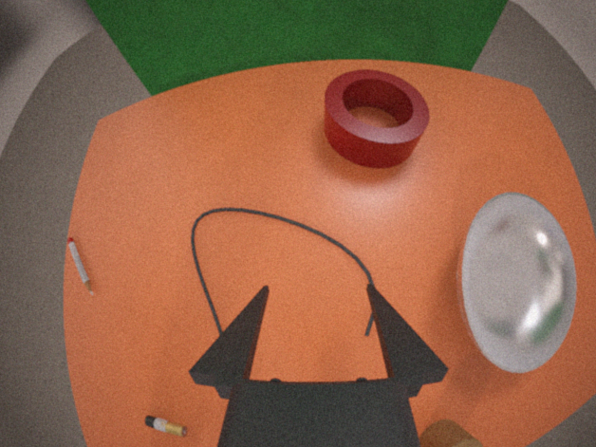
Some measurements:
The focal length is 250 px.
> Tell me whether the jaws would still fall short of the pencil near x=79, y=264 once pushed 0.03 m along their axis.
yes
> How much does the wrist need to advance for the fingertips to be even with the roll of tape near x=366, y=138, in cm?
approx. 9.5 cm
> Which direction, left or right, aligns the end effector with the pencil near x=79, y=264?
left
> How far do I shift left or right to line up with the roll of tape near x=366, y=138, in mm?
45 mm to the right
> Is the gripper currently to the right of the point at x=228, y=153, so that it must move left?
yes
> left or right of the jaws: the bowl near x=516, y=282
right
